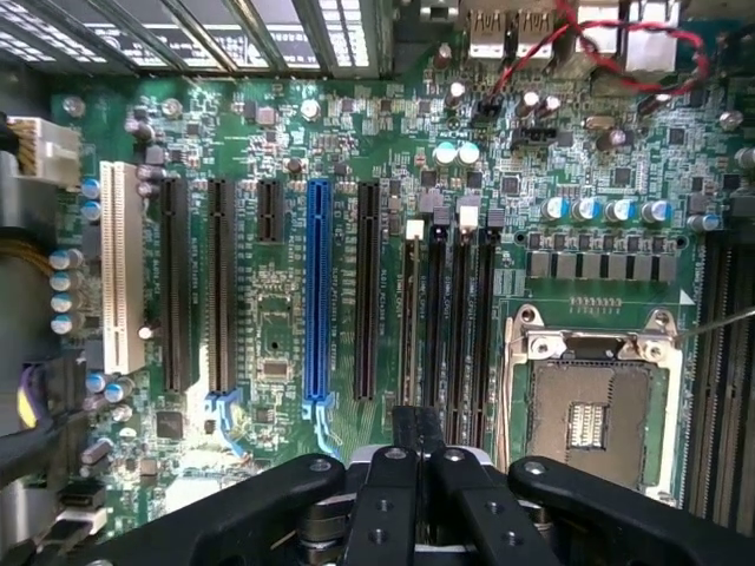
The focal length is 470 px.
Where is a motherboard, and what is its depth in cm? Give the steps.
Position in the image: (319, 256)
Endpoints: (81, 305), (702, 271)
Apparent span = sqrt((702 - 81)**2 + (305 - 271)**2) = 622 px
Actual span ~ 26.3 cm
Distance = focal length * actual span / apparent span = 470 * 26.3 / 622 = 19.9 cm
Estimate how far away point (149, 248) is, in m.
0.196
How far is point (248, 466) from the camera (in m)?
0.204
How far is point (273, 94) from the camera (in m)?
0.190
